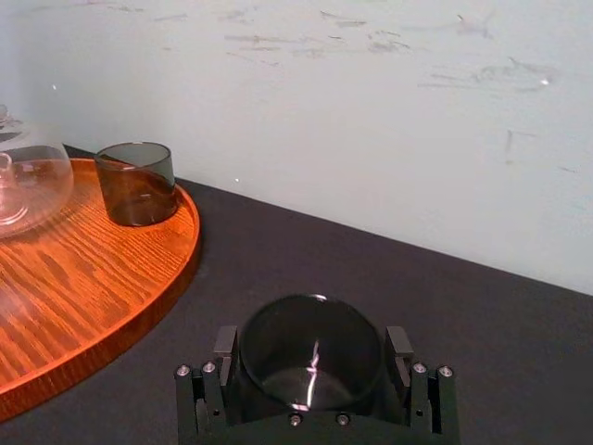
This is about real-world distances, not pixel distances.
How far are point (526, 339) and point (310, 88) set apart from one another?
0.267m

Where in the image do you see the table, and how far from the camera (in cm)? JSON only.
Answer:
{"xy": [519, 352], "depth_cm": 23.9}

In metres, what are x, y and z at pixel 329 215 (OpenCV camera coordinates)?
(0.033, -0.013, 0.384)

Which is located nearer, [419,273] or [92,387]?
[92,387]

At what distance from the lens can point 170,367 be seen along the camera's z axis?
0.707 ft

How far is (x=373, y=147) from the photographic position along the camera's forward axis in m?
0.333

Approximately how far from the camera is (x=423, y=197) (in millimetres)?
331

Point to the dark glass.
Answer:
(310, 372)

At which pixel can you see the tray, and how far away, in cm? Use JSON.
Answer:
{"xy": [94, 279], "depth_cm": 27.5}

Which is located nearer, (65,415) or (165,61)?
(65,415)

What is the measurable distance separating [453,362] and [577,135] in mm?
187

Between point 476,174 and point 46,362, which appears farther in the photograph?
point 476,174

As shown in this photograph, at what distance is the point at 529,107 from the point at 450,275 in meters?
0.143

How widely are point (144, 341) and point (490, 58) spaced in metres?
0.311

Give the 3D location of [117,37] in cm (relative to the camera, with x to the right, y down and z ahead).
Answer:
(-20.5, -21.6, 40.9)

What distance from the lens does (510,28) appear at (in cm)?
25.2

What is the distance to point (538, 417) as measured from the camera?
0.200 metres

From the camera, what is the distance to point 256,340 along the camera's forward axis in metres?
0.183

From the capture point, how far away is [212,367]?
151mm

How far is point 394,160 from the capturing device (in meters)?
0.329
